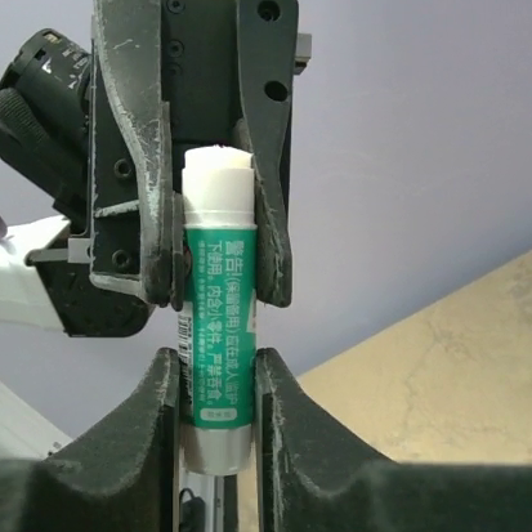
Please work out how wide the glue stick @ column 222, row 305 is. Tell me briefly.
=> My estimate is 1.5 centimetres.
I need the length of the glue stick @ column 222, row 305. Tell me briefly.
=> Around 7.7 centimetres, longest side.
